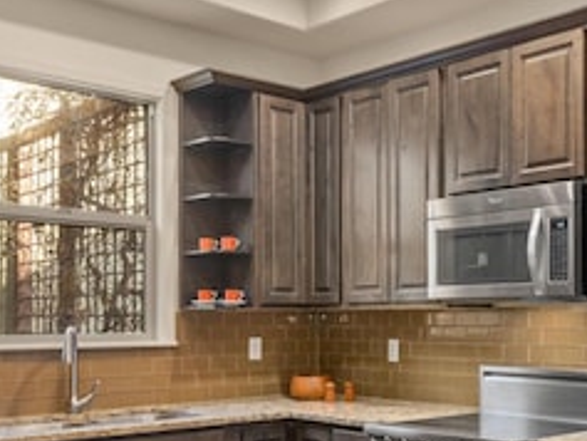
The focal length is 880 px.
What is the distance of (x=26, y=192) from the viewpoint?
4.29 metres

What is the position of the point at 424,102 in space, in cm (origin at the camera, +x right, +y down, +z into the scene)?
(61, -54, 408)

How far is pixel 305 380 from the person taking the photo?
183 inches

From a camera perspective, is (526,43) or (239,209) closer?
(526,43)

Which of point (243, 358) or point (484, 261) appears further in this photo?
point (243, 358)

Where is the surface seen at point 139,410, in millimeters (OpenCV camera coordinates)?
(-716, 915, 4359)

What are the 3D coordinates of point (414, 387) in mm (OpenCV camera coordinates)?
(624, 864, 4463)

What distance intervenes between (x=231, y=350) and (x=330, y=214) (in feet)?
2.96

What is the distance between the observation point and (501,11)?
12.9ft

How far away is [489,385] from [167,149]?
1972mm

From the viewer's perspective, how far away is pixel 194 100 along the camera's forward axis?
4.68 meters

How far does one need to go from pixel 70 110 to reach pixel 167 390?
1.40 metres

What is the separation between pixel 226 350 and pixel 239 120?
1189mm

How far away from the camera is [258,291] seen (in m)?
4.46

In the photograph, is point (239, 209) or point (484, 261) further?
point (239, 209)

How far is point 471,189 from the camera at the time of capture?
149 inches

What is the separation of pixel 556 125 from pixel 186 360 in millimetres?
2239

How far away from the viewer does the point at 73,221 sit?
4.40m

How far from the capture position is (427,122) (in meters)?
4.05

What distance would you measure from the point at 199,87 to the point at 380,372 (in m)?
1.71

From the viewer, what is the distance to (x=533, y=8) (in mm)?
3768
